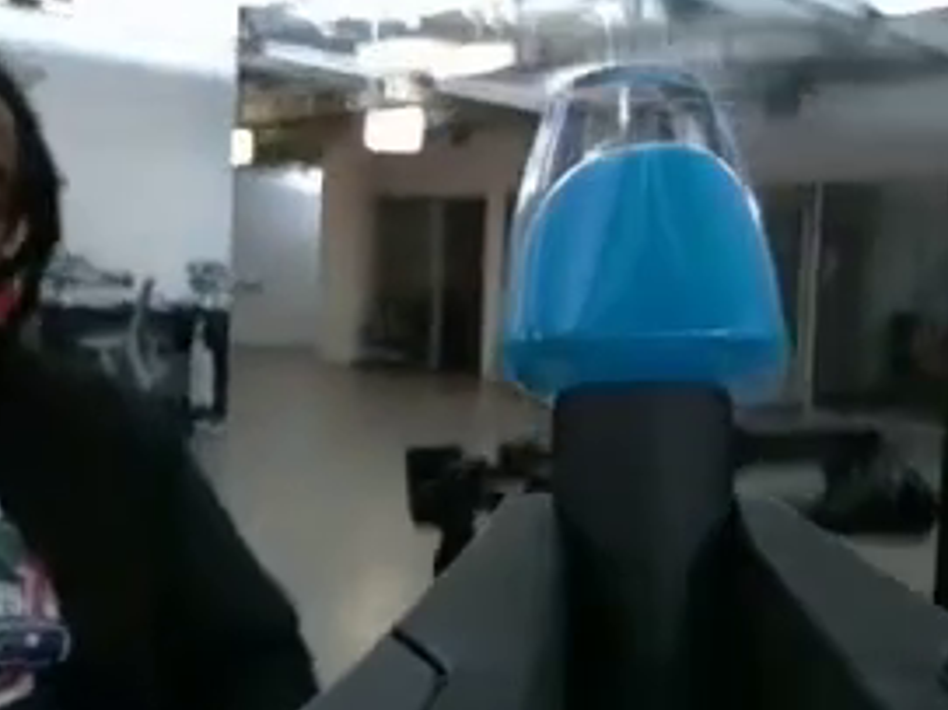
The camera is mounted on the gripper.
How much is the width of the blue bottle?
2.2 cm
